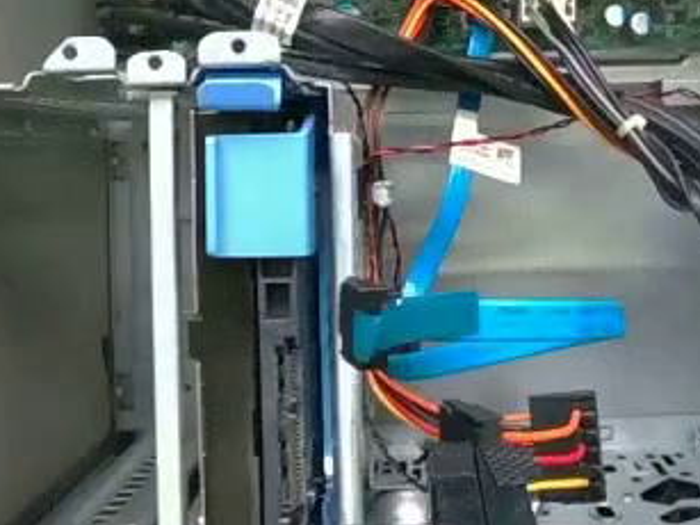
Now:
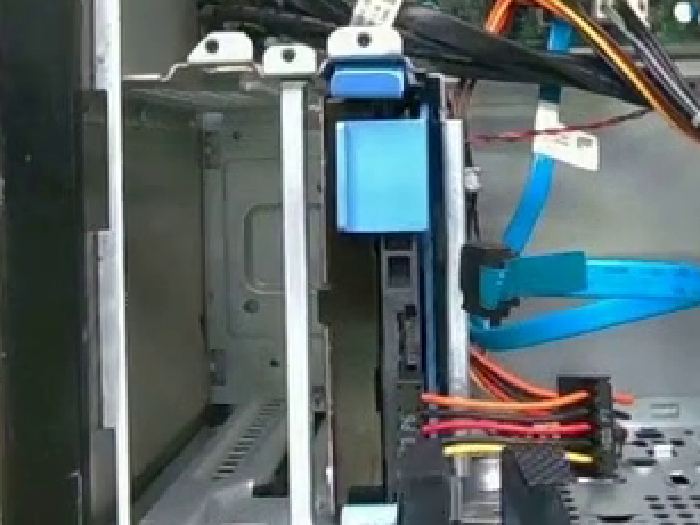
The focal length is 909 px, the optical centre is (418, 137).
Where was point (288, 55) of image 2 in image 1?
[155, 63]
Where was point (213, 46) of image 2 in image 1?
[71, 53]
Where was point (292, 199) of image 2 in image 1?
[162, 221]
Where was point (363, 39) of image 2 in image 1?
[238, 46]
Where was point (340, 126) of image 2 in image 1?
[211, 141]
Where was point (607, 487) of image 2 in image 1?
hidden
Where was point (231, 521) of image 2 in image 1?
out of view
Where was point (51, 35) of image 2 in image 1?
out of view
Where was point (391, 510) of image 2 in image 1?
out of view
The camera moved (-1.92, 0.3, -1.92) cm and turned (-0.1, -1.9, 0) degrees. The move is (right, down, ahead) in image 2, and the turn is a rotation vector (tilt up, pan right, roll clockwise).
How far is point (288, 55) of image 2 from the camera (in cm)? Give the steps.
Match in image 1: (155, 63)
Lens distortion: small
With the camera's turn undone = (155, 63) rotated by (0.1, 1.9, 0) degrees = (187, 62)
Parallax in x = 187 - 288 = -101 px
Pixels from centre = 187 - 418 = -231 px
Depth = (focal length × move right - pixels from centre × move ahead) / parallax = (909 × (-1.92) - (-231) × (-1.92)) / (-101) = (-1745.28 - 443.52) / (-101) = -2188.8 / (-101) = 21.7 cm
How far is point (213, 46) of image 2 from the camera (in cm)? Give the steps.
Match in image 1: (71, 53)
Lens distortion: small
With the camera's turn undone = (71, 53) rotated by (0.1, 1.9, 0) degrees = (105, 52)
Parallax in x = 105 - 213 = -108 px
Pixels from centre = 105 - 418 = -313 px
Depth = (focal length × move right - pixels from centre × move ahead) / parallax = (909 × (-1.92) - (-313) × (-1.92)) / (-108) = (-1745.28 - 600.96) / (-108) = -2346.24 / (-108) = 21.7 cm
